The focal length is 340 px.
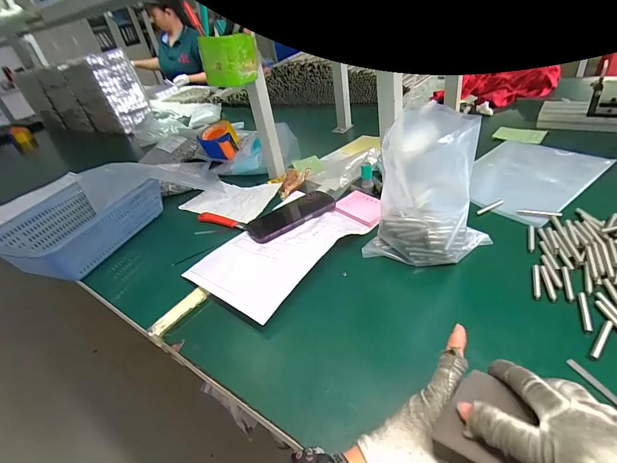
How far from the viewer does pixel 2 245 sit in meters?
0.675

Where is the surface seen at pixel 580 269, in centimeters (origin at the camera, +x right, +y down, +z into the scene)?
(35.5, 5.0, 44.2)

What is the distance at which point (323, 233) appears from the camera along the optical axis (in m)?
0.566

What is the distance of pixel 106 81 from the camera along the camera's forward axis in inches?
60.87

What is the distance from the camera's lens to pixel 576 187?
0.592m

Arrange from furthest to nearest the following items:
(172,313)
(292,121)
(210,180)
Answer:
(292,121) → (210,180) → (172,313)

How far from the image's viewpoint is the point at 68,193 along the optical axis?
2.600ft

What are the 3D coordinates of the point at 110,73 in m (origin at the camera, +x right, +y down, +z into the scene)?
(-0.905, -0.725, 1.552)

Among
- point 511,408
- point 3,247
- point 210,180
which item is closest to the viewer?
point 511,408

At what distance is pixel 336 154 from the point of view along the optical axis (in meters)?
0.877

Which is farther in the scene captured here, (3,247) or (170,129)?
(170,129)

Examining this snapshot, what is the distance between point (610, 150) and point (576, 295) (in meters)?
0.539

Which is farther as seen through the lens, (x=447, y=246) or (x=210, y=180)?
(x=210, y=180)

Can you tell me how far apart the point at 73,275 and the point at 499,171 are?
0.834 meters

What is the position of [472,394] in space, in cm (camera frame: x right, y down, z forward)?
(12.9, 12.8, 26.7)

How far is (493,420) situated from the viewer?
0.225 meters

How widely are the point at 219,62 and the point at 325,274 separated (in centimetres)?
43.6

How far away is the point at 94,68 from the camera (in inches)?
59.24

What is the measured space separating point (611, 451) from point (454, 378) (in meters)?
0.107

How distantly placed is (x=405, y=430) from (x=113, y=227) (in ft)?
2.110

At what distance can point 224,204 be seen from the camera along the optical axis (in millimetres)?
781

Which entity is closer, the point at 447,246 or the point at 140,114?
the point at 447,246

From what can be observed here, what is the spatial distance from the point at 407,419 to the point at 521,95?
1.048 meters
